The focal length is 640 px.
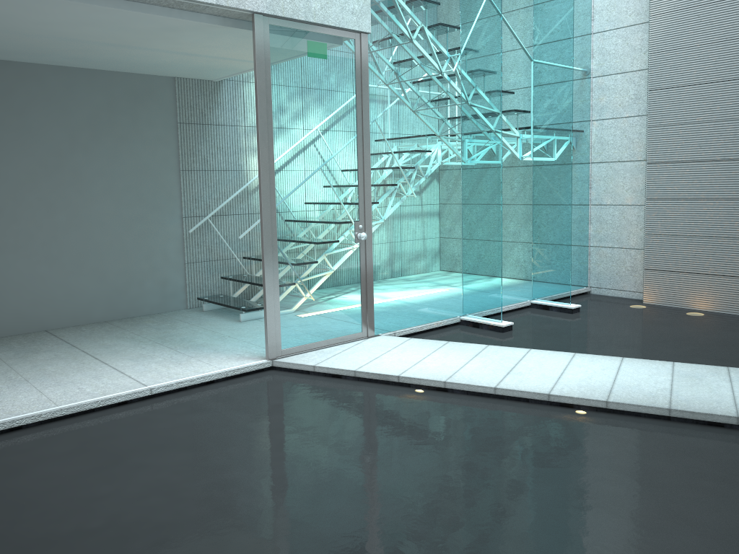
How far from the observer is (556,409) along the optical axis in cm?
311

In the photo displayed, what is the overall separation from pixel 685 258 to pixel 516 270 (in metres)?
1.41

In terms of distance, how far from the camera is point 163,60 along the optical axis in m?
4.73

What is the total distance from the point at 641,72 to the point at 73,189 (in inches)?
194

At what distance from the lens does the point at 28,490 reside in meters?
2.38

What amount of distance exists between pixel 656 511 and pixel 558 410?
0.98 m

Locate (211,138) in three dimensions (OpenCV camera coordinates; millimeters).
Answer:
(-1408, -1038, 5686)

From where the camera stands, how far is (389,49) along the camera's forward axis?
14.4 ft

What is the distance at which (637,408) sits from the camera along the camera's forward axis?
2972 millimetres

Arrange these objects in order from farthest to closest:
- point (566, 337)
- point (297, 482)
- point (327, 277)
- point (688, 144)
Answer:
point (688, 144)
point (566, 337)
point (327, 277)
point (297, 482)

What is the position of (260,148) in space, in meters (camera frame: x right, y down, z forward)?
(-0.64, -0.63, 3.75)

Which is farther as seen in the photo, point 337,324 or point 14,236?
point 14,236

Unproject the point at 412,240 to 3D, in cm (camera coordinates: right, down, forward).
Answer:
(31, -10, 464)

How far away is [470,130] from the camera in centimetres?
485

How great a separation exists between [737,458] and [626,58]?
4.30 meters

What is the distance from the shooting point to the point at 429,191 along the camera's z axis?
4727mm

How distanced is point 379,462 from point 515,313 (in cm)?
312

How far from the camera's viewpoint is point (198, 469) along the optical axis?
8.28 ft

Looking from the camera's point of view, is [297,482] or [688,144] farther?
[688,144]

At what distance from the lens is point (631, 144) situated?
19.2 feet

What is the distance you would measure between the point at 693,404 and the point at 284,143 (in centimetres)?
260

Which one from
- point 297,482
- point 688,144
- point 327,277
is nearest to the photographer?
point 297,482

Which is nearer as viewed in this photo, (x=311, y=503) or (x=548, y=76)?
(x=311, y=503)
